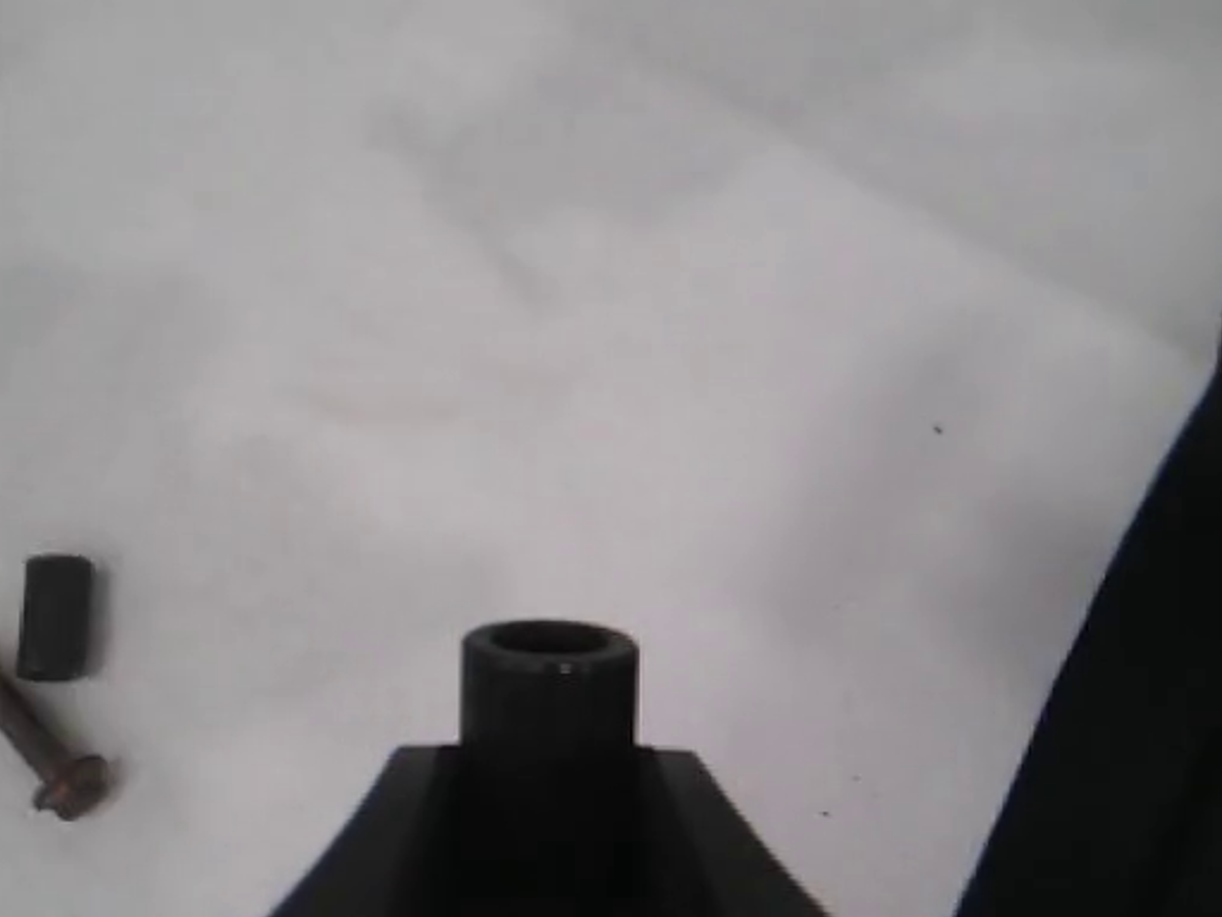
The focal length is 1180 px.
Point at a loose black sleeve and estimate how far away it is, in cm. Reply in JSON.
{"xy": [56, 619], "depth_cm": 32.1}
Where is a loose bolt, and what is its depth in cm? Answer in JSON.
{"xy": [5, 710], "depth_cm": 31.6}
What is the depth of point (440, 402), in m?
0.363
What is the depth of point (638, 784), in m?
0.112
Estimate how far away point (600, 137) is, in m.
0.394
